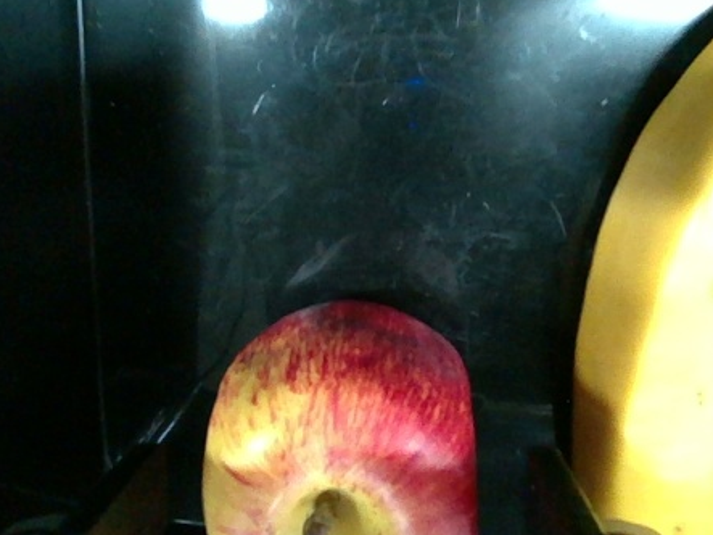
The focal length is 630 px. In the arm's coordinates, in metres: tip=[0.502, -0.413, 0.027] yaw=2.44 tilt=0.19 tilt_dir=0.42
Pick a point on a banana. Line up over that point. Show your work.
Banana: pixel (702, 289)
Where the gripper would land: (345, 481)
Gap right in the picture ≈ 0.081 m
Gap up in the picture ≈ 0.057 m
Picture right, in the arm's axes = (cos(yaw), sin(yaw)) = (cos(2.44), sin(2.44)) = (-0.764, 0.645)
Picture up, in the arm's axes = (-sin(yaw), cos(yaw)) = (-0.645, -0.764)
Move = gap right × picture right + gap up × picture up = 0.081 × (-0.764, 0.645) + 0.057 × (-0.645, -0.764) = (-0.099, 0.009) m
New position = tip + move = (0.502, -0.413) + (-0.099, 0.009) = (0.403, -0.404) m
Length of the move = √((-0.099)² + 0.009²) = 0.099 m
Lined up to begin with (within 0.02 m)? 0.099 ≥ 0.02, so no
